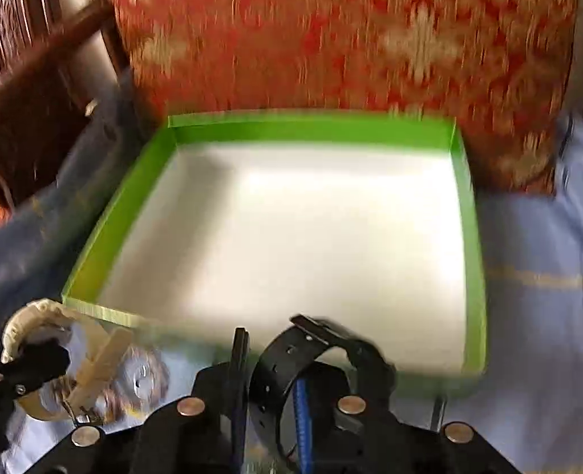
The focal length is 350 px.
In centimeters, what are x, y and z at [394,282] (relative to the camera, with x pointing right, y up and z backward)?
(7.7, -3.4, -25.5)

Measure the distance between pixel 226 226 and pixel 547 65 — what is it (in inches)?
12.26

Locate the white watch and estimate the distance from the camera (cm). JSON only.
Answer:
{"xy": [49, 335], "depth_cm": 13.5}

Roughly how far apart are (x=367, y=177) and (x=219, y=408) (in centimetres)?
26.8

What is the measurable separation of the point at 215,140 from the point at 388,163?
0.164 m

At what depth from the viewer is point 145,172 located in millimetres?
296

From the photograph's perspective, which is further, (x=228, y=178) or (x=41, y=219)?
(x=228, y=178)

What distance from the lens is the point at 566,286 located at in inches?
9.11

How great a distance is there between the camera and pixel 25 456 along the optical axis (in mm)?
187

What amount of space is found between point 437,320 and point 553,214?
185 mm

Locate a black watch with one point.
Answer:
(318,352)

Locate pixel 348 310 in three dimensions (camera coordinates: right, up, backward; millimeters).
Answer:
(42, -52, -249)

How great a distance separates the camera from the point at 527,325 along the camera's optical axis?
0.221 m

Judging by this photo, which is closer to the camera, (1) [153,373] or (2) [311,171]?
(1) [153,373]

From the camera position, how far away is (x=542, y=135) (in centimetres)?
23.9

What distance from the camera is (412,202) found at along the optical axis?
0.296 m

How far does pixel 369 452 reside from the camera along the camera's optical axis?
6.1cm

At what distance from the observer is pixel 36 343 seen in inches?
5.09
